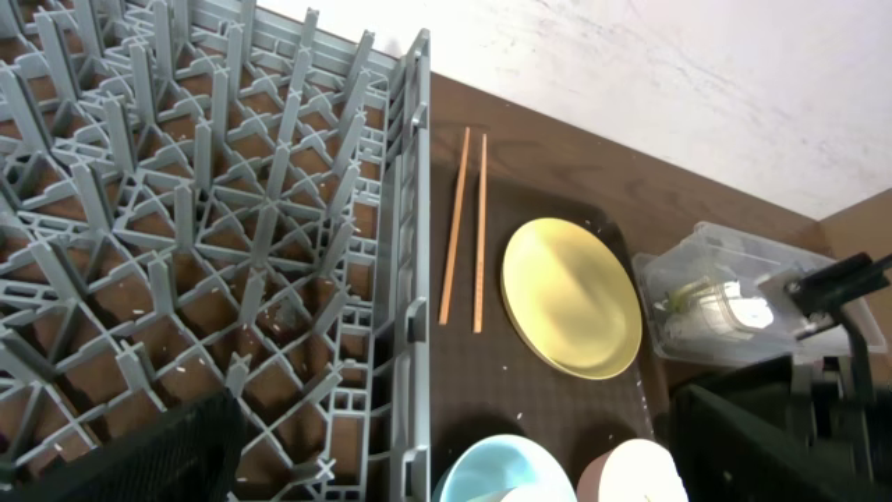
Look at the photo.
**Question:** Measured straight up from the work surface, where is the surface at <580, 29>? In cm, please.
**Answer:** About 12.8 centimeters

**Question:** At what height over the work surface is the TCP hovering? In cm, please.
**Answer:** About 27.1 centimeters

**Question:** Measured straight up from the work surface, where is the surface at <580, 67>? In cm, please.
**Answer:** About 8.5 centimeters

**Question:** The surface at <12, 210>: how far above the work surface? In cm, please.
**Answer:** About 1.9 centimeters

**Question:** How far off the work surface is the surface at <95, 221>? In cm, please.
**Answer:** About 2.8 centimeters

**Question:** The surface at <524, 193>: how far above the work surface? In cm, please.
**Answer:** About 0.0 centimeters

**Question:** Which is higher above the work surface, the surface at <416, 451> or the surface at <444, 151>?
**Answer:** The surface at <416, 451>

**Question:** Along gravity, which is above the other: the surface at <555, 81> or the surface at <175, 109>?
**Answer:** The surface at <555, 81>

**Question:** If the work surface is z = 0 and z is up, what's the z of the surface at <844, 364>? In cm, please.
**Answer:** About 23.7 centimeters

